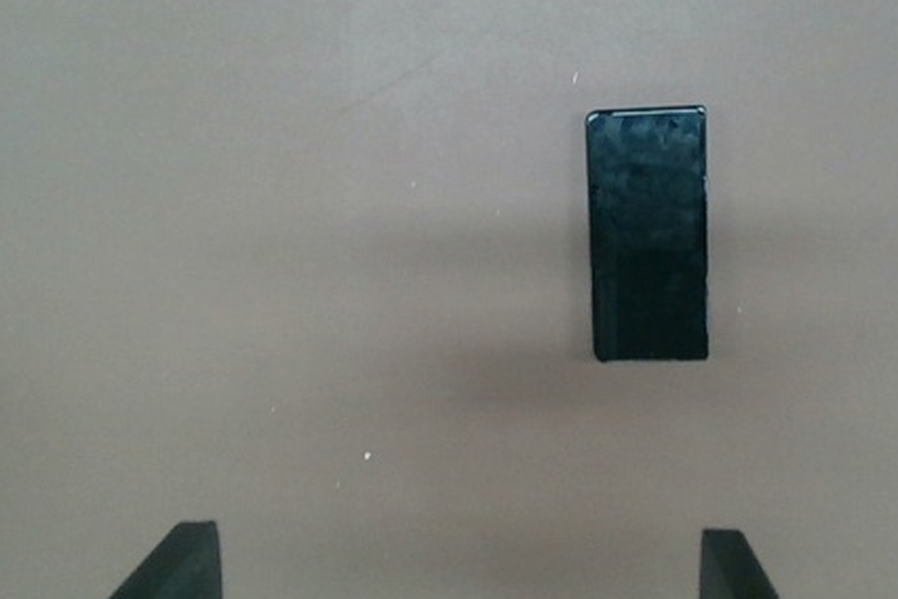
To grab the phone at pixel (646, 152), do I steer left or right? Should be right.
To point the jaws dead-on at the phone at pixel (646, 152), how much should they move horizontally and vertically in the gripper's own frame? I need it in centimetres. Shift 8.8 cm to the right and 7.9 cm up.
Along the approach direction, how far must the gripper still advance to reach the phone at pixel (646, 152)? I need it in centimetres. Still 33.6 cm.
